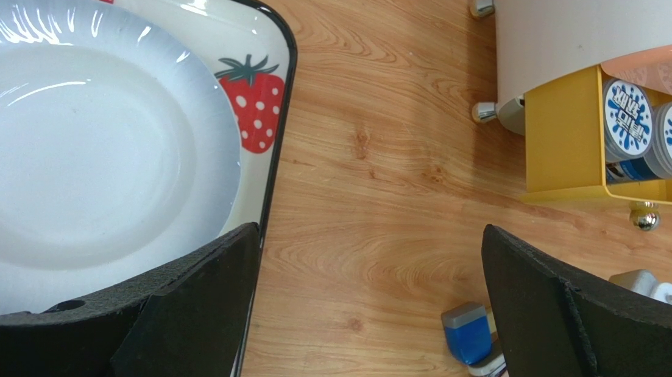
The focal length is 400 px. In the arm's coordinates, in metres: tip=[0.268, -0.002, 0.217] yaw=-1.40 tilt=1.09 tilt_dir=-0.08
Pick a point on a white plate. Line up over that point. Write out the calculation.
White plate: at (87, 154)
Going straight down, the gripper lands at: (266, 241)
Gap right in the image ≈ -0.131 m
Gap up in the image ≈ 0.058 m
Image right, in the arm's axes = (cos(yaw), sin(yaw)) = (cos(-1.40), sin(-1.40)) = (0.170, -0.985)
Image up, in the arm's axes = (-sin(yaw), cos(yaw)) = (0.985, 0.170)
Move = gap right × image right + gap up × image up = -0.131 × (0.170, -0.985) + 0.058 × (0.985, 0.170) = (0.035, 0.139) m
Goal = tip + move = (0.268, -0.002) + (0.035, 0.139) = (0.303, 0.137) m
Length of the move = √(0.035² + 0.139²) = 0.143 m
Already lined up (within 0.02 m)? 0.143 ≥ 0.02, so no
